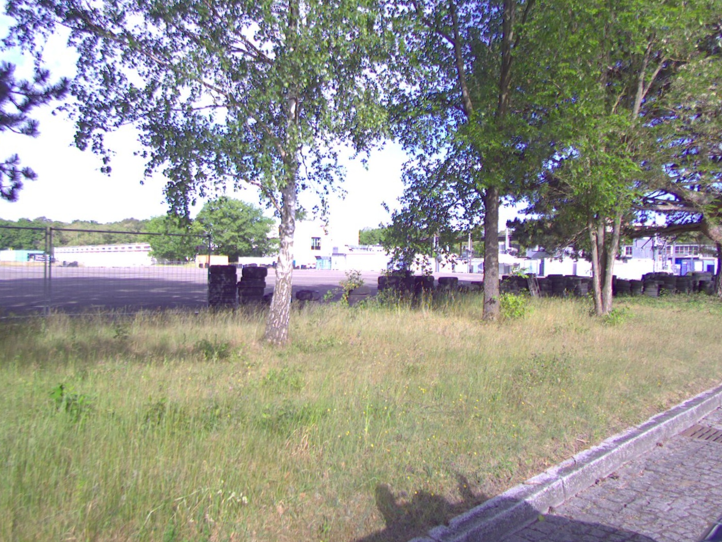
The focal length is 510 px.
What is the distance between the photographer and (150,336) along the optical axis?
722 cm

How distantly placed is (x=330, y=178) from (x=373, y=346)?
424 centimetres

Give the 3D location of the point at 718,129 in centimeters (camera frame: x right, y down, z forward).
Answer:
(766, -292, 1168)

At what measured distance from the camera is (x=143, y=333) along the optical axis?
7.24 meters

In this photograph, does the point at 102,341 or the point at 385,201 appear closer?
the point at 102,341

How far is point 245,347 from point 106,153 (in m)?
3.65

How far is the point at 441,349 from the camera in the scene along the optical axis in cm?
723

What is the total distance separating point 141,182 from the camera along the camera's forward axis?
26.1 feet

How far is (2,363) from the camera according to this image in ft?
16.6

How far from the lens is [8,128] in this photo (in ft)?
21.4

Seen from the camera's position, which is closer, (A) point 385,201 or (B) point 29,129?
(B) point 29,129

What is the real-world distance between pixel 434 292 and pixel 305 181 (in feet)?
17.8

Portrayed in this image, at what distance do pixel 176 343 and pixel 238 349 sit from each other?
33.4 inches

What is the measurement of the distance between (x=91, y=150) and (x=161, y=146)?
108 centimetres

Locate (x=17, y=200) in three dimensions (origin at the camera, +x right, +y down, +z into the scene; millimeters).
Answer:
(-5872, -1153, 8293)

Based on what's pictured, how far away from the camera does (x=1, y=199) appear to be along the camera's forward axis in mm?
7921

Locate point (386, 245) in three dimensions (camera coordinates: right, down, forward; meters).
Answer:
(0.66, -0.66, 13.56)

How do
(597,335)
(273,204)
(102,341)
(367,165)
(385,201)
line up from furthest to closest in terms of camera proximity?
(385,201) > (367,165) > (597,335) > (273,204) > (102,341)

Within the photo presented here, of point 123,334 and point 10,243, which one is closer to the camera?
point 123,334

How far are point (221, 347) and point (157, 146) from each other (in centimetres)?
341

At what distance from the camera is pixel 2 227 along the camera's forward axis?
32.2 ft

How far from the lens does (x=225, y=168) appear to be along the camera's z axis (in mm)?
7873

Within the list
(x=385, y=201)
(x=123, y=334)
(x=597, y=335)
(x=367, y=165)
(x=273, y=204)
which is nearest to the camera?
(x=123, y=334)
